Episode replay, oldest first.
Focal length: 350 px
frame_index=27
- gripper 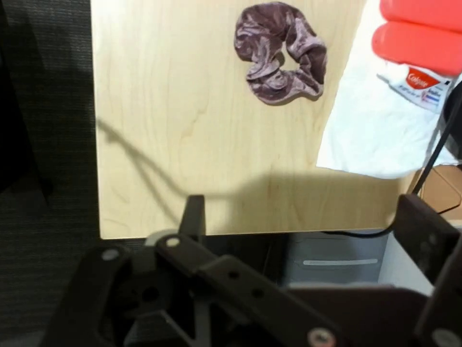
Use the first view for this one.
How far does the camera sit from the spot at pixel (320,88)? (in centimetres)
The spot at pixel (320,88) sits about 35.8 cm away.
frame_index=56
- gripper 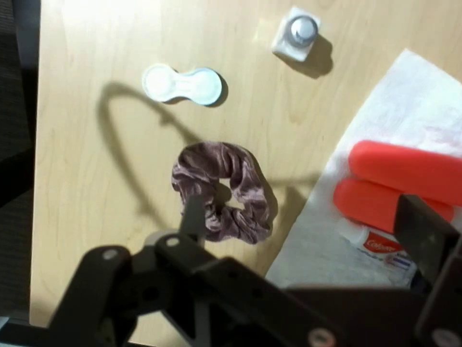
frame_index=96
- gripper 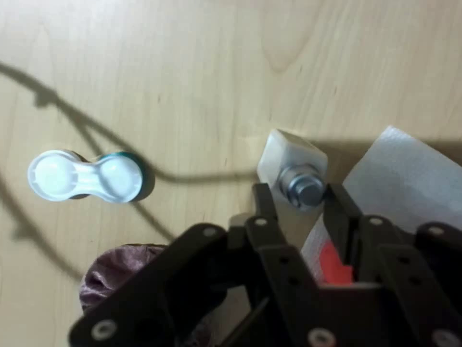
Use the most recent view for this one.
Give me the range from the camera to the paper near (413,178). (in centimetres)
The paper near (413,178) sits about 22.4 cm away.
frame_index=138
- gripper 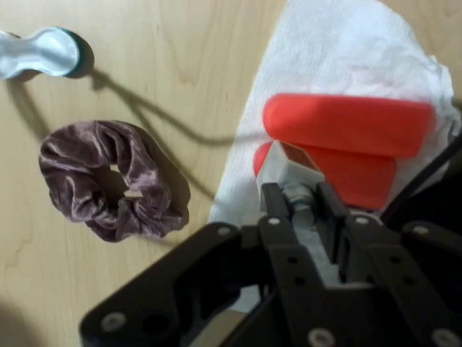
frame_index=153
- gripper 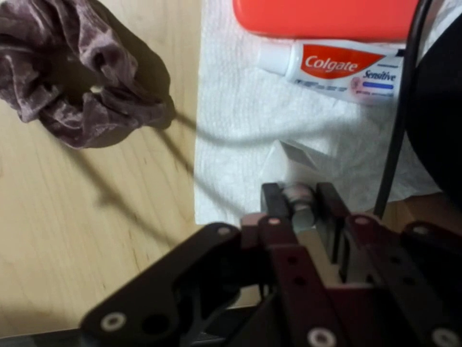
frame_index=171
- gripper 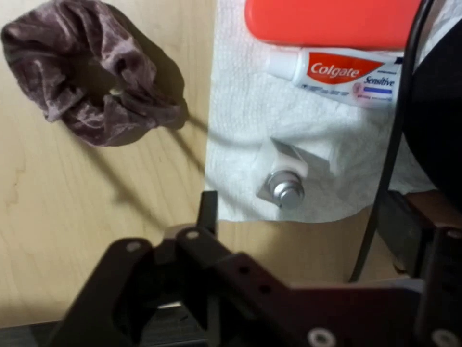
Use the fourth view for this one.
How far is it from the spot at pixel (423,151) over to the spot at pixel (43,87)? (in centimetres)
Around 27.8 cm, point to point.
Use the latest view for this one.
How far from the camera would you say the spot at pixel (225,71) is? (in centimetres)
Around 24.2 cm.
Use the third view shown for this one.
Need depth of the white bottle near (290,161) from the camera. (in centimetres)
About 17.3 cm from the camera.
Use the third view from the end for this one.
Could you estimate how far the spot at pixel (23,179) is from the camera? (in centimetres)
About 27.0 cm.
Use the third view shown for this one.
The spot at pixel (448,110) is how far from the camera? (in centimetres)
The spot at pixel (448,110) sits about 22.4 cm away.
